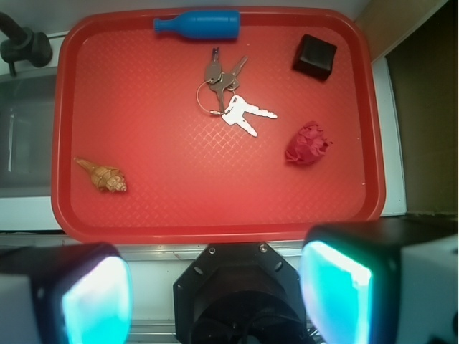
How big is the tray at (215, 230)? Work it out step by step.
Real size ≈ 42.2 cm
Edges: (54, 128), (377, 122)
Size in the image = √((377 − 54)² + (128 − 122)²) = 323 px
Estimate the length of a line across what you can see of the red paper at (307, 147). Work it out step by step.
Real size ≈ 4.3 cm
Edges: (294, 134), (319, 159)
Size in the image = √((319 − 294)² + (159 − 134)²) = 35 px
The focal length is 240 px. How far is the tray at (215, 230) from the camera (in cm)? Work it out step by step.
Depth = focal length × real size / size in the image = 240 × 42.2 / 323 = 31.4 cm
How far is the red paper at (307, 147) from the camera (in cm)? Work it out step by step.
Depth = focal length × real size / size in the image = 240 × 4.3 / 35 = 29.5 cm
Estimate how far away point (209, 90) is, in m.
0.32
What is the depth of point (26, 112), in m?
0.32
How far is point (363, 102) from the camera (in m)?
0.31
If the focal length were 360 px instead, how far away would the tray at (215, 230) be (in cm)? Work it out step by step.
Depth = focal length × real size / size in the image = 360 × 42.2 / 323 = 47.0 cm
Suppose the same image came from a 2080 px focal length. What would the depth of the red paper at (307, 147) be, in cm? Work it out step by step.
Depth = focal length × real size / size in the image = 2080 × 4.3 / 35 = 255.5 cm
